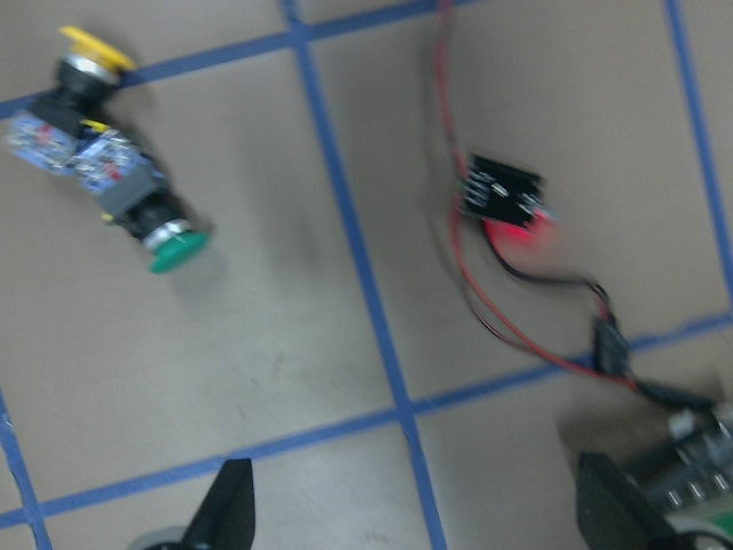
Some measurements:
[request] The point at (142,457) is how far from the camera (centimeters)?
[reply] 33.8 centimeters
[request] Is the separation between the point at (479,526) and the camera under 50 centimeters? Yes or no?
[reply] Yes
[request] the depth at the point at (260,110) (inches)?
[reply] 13.0 inches
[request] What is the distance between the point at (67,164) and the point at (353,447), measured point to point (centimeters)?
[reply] 24.2 centimeters
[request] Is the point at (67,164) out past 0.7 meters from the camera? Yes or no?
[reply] No
